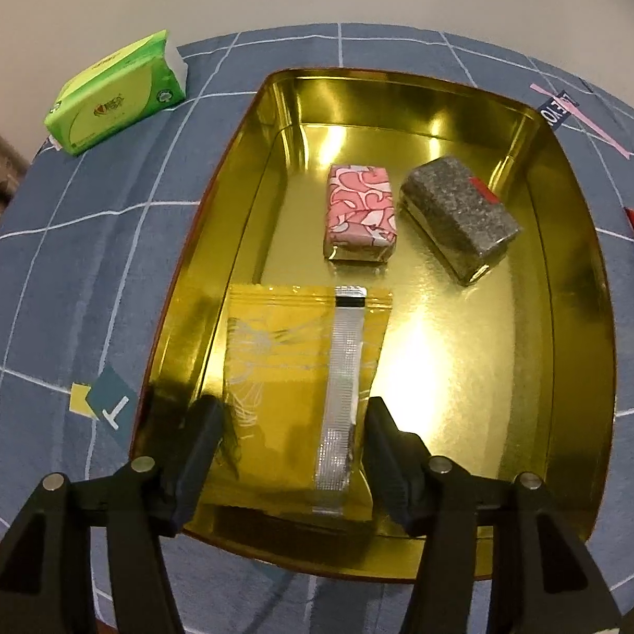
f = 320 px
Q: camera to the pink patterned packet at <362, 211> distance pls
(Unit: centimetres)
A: 13.8 centimetres or so.
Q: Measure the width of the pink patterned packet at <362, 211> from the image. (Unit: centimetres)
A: Something like 3.2 centimetres.
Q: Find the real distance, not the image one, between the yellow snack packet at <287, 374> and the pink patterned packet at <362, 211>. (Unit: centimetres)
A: Straight line: 7.9 centimetres.
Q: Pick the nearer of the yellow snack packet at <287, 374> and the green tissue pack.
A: the yellow snack packet
